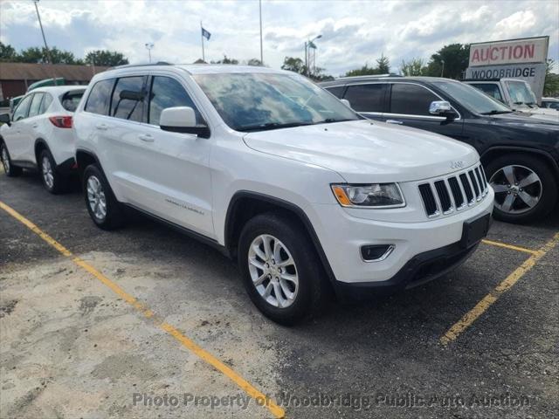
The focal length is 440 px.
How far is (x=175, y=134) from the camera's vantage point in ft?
12.2

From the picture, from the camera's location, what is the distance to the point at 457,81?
652 cm

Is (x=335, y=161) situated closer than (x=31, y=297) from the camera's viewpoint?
Yes

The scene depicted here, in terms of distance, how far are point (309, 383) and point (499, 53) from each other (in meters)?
16.7

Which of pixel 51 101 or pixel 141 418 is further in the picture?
pixel 51 101

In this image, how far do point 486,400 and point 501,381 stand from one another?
21 cm

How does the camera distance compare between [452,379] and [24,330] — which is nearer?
[452,379]

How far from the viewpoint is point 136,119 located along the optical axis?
436 cm

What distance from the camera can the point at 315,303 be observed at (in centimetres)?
285

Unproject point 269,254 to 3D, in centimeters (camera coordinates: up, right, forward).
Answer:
(-31, -7, 304)

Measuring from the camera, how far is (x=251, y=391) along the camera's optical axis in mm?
2490

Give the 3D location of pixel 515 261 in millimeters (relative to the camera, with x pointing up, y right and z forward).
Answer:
(-501, 2279, 4227)

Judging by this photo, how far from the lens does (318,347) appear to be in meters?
2.89

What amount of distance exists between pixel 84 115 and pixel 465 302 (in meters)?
4.63

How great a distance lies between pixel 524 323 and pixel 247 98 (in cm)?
271

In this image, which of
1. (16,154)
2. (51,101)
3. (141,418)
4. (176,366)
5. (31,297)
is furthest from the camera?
(16,154)

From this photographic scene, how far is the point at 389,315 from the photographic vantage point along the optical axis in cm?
327

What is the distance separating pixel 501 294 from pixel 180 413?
8.75 feet

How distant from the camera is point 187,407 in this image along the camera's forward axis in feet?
7.80

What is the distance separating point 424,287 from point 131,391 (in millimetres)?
2421

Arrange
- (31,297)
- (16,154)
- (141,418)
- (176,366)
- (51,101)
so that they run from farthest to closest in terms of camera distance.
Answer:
(16,154), (51,101), (31,297), (176,366), (141,418)

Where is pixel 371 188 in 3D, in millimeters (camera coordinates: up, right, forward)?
(127, 545, 2590)

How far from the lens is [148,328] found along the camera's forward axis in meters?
3.13
